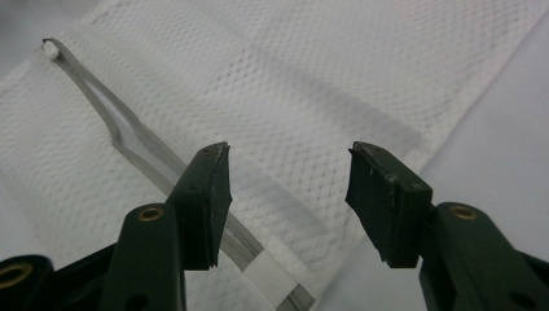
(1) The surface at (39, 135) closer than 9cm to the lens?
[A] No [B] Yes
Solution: A
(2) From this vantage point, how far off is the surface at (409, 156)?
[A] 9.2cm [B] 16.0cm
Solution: B
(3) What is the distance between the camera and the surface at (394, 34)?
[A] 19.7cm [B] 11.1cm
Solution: A
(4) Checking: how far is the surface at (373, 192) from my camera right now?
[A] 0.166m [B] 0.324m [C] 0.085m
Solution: C
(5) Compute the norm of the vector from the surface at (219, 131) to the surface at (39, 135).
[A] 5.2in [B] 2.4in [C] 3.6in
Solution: A
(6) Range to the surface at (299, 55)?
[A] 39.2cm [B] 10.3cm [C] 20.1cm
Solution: C
